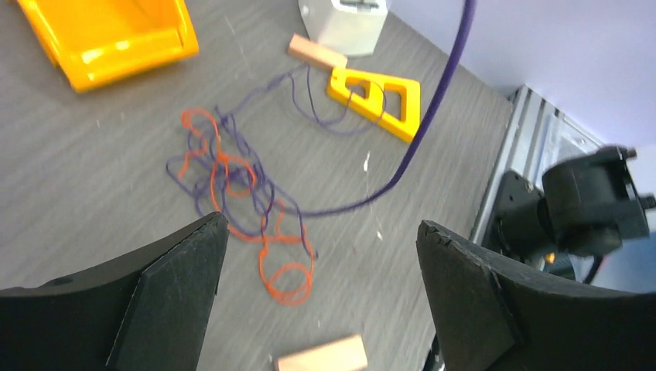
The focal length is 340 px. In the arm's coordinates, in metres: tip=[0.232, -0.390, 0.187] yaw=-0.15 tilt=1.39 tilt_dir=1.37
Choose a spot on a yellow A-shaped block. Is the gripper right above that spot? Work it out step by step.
Yellow A-shaped block: pixel (377, 83)
Going straight down, the gripper lands at: (263, 298)
Error right in the picture ≈ 0.117 m
Error up in the picture ≈ 0.271 m
Picture right, in the arm's axes = (cos(yaw), sin(yaw)) = (cos(-0.15), sin(-0.15)) = (0.989, -0.149)
Picture up, in the arm's axes = (-sin(yaw), cos(yaw)) = (0.149, 0.989)
Move = error right * picture right + error up * picture up = 0.117 * (0.989, -0.149) + 0.271 * (0.149, 0.989) = (0.156, 0.251) m
New position = tip + move = (0.232, -0.390) + (0.156, 0.251) = (0.388, -0.139) m
Length of the move = sqrt(0.156^2 + 0.251^2) = 0.296 m
Lined up (within 0.02 m)? 0.296 >= 0.02, so no
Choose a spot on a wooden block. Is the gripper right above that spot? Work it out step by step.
Wooden block: pixel (312, 53)
Going straight down, the gripper lands at: (263, 298)
Error right in the picture ≈ 0.030 m
Error up in the picture ≈ 0.296 m
Picture right, in the arm's axes = (cos(yaw), sin(yaw)) = (cos(-0.15), sin(-0.15)) = (0.989, -0.149)
Picture up, in the arm's axes = (-sin(yaw), cos(yaw)) = (0.149, 0.989)
Move = error right * picture right + error up * picture up = 0.030 * (0.989, -0.149) + 0.296 * (0.149, 0.989) = (0.074, 0.288) m
New position = tip + move = (0.232, -0.390) + (0.074, 0.288) = (0.306, -0.102) m
Length of the move = sqrt(0.074^2 + 0.288^2) = 0.297 m
Lined up (within 0.02 m)? 0.297 >= 0.02, so no
